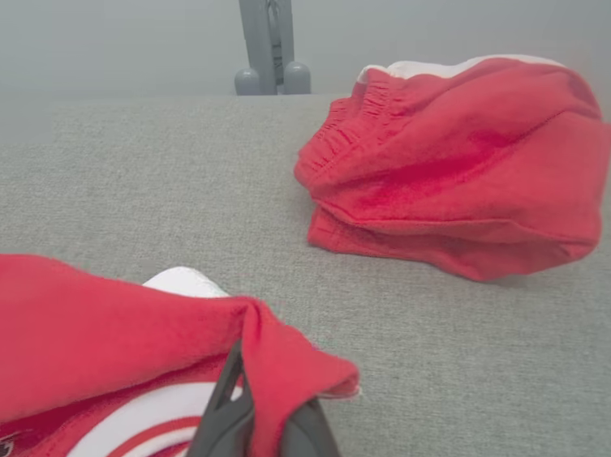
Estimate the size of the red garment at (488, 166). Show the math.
Physical size ≈ 12.6 cm
Edge pixels: (309, 141), (603, 182)
Size in pixels = √((603 − 309)² + (182 − 141)²) = 297 px
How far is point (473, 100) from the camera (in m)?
0.19
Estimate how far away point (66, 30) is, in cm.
57.5
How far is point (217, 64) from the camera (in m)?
0.59
